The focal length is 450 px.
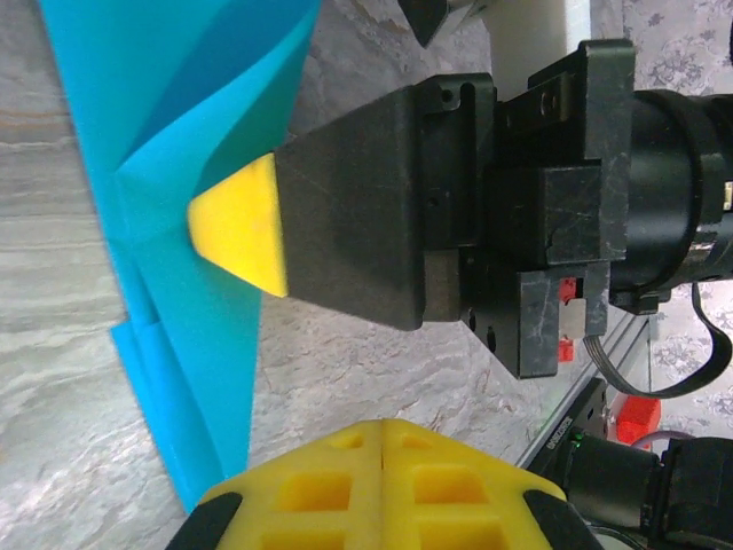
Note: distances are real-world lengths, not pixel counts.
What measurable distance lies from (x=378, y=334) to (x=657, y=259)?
0.112 m

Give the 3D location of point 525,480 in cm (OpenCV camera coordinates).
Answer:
(2.2, 3.0, 6.5)

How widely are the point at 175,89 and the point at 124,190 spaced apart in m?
0.033

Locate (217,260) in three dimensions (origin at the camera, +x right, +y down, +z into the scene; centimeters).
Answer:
(-4.3, -0.4, 12.4)

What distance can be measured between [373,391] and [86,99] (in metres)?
0.147

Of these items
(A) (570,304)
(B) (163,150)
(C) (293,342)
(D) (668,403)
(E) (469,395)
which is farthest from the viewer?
(D) (668,403)

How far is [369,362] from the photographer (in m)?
0.193

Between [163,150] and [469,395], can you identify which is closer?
[163,150]

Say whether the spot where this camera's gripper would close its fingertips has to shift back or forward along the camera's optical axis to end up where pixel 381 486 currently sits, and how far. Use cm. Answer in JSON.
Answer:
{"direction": "back", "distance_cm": 2.8}

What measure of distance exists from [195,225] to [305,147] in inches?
1.78

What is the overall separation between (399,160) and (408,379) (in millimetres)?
136

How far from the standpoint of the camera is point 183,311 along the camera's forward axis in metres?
0.131

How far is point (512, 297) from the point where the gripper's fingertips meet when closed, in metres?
0.042

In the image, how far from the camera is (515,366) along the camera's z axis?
9.6cm

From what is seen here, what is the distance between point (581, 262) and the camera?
90 mm

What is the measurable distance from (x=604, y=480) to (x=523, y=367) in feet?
0.938

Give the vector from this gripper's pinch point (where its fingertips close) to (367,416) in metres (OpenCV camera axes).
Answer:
(-0.003, 0.026, 0.102)

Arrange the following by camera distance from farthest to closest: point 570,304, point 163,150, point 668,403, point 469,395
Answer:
point 668,403 > point 469,395 > point 163,150 > point 570,304

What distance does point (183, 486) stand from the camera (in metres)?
0.133

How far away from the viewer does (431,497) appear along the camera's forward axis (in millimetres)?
71

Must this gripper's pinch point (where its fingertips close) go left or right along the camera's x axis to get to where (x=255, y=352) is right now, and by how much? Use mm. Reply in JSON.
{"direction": "left", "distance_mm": 40}

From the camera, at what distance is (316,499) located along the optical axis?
7.2 cm

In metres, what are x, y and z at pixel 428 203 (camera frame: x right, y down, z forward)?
(0.014, -0.018, 0.112)

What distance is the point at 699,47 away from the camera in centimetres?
45.4

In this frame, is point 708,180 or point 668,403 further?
point 668,403

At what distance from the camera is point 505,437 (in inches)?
11.53

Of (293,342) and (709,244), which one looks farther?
(293,342)
